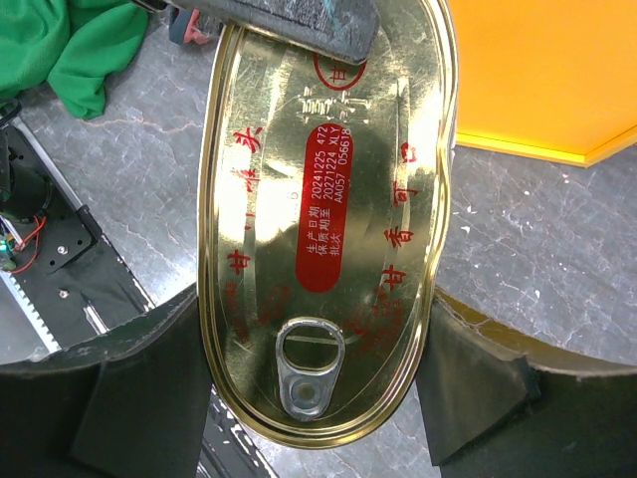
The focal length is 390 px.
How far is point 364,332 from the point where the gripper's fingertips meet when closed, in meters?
0.038

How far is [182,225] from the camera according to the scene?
0.480 meters

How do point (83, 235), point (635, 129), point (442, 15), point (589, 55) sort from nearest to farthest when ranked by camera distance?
point (442, 15)
point (589, 55)
point (635, 129)
point (83, 235)

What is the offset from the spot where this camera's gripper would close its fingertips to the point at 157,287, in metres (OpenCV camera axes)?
(-0.192, 0.040, 0.318)

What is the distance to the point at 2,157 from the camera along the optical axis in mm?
386

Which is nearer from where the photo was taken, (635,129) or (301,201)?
(301,201)

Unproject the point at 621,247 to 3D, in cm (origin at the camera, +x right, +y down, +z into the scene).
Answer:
(36.6, 0.9, 46.5)

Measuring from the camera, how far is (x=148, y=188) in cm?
48.9

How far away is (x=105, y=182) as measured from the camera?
0.492 m

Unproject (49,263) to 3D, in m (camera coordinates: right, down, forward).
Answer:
(-0.326, 0.028, 0.466)

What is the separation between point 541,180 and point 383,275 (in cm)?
45.6

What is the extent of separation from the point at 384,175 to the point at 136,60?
53.5 cm

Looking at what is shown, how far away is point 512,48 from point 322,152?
11.67 inches

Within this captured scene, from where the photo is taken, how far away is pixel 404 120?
0.110 m

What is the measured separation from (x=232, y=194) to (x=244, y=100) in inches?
1.06

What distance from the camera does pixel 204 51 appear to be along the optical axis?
0.518 meters

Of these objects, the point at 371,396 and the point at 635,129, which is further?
the point at 635,129

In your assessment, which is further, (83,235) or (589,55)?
(83,235)

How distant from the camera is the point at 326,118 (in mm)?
110

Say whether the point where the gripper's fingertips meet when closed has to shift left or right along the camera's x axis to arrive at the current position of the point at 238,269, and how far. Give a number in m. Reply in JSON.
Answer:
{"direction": "left", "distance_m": 0.022}

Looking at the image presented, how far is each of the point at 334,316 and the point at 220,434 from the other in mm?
48

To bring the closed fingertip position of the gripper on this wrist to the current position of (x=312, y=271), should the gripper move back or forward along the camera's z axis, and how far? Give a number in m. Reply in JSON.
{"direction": "back", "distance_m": 0.036}

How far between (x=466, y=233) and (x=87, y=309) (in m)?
0.465

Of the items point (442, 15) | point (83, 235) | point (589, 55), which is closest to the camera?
point (442, 15)

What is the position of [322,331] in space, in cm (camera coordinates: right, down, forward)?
(0.1, 2.6, 11.3)

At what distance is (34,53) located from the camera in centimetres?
46.4

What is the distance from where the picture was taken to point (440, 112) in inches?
4.32
